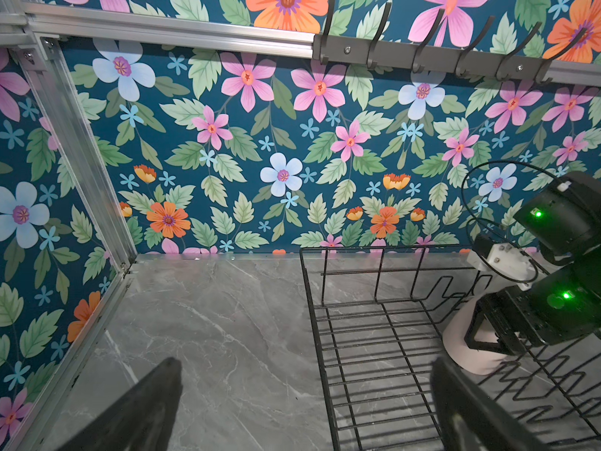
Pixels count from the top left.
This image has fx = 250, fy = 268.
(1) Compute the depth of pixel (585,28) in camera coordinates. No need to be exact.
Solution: 36 cm
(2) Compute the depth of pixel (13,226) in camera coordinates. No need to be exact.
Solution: 36 cm
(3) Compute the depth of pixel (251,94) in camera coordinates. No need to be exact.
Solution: 44 cm
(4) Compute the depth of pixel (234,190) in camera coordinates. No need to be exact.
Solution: 53 cm
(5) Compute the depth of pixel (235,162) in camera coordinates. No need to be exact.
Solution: 50 cm
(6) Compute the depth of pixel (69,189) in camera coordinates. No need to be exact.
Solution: 46 cm
